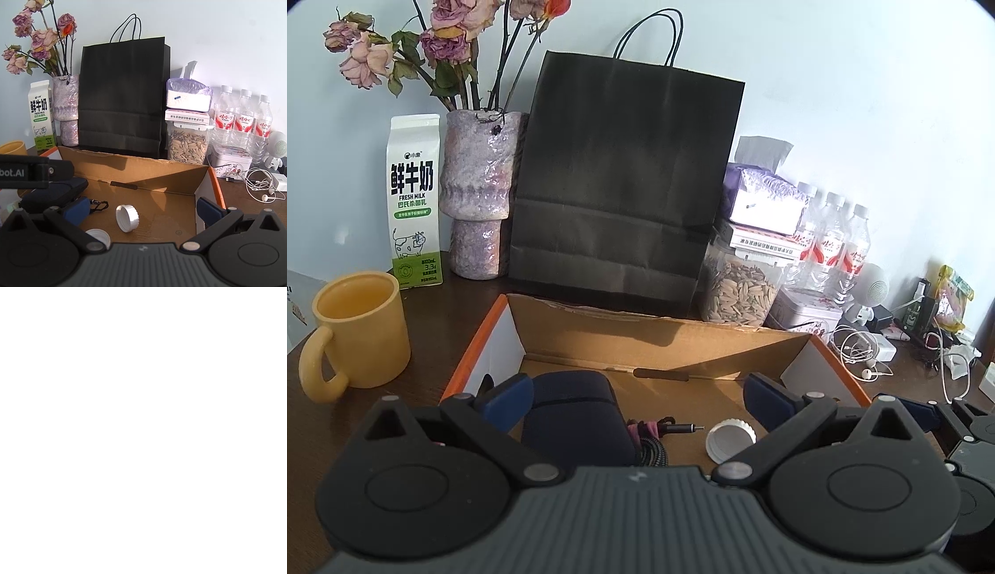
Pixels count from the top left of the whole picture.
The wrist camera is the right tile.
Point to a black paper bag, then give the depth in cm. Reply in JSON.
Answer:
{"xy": [628, 177], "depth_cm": 38.7}

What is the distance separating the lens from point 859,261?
487 mm

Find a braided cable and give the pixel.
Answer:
(663,431)

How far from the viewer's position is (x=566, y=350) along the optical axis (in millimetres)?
315

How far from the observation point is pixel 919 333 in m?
0.525

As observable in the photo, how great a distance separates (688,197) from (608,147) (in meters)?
0.116

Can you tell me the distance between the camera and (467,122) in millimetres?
328

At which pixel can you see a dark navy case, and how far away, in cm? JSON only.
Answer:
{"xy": [570, 415], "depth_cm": 20.1}

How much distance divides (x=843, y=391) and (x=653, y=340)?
0.195 metres

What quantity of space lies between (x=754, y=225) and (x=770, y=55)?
29.8 centimetres

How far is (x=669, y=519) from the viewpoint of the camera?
4.6 cm

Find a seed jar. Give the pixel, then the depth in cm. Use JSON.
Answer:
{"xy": [743, 292], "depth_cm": 43.4}

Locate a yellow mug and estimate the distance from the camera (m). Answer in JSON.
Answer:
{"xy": [362, 327], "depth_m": 0.198}

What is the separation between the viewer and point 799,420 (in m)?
0.078

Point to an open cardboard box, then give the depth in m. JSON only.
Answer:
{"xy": [641, 336], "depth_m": 0.312}

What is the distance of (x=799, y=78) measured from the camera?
400 millimetres

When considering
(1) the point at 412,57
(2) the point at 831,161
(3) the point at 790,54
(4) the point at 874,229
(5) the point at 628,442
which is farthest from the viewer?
(4) the point at 874,229

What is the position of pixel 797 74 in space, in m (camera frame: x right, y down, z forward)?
(0.255, -0.355, 0.398)

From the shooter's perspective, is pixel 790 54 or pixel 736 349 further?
pixel 790 54

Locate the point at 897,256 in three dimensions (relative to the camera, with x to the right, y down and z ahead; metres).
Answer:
(0.544, -0.082, 0.534)

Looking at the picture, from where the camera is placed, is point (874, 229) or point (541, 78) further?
point (874, 229)

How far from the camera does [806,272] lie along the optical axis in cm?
50.2

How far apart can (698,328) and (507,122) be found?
0.334m
